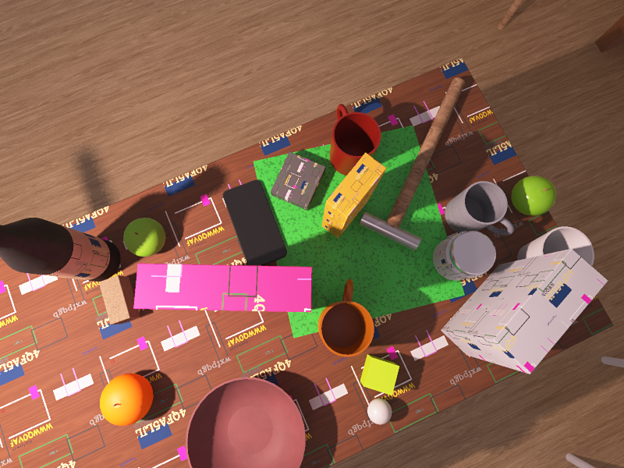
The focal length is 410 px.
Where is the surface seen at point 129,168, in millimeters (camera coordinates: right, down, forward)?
(-738, -267, 1646)

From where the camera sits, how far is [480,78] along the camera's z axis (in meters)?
1.733

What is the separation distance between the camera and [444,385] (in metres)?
0.700

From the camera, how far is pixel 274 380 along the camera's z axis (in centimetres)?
69.9

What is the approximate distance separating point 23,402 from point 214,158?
1.139m

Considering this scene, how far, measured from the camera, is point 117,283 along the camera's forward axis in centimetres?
68.2

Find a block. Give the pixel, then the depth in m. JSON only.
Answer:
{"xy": [379, 374], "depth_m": 0.657}

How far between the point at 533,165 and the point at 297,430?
1.500 meters

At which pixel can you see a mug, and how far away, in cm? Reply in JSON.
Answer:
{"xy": [480, 207], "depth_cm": 75.2}

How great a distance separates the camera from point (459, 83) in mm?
772

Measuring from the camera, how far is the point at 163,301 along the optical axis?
449 mm

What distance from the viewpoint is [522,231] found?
749mm

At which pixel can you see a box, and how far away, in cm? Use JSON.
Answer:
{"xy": [524, 309], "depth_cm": 52.0}

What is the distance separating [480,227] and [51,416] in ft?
2.586

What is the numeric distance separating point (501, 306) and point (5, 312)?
82.0 centimetres

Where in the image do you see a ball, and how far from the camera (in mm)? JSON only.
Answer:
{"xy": [379, 411], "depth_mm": 654}

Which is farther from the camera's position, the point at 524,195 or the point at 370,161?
the point at 524,195

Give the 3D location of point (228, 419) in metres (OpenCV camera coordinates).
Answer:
(-0.140, 0.311, 0.683)

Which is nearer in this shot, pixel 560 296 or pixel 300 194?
pixel 560 296

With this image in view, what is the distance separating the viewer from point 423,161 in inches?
29.28

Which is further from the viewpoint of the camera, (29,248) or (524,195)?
(524,195)
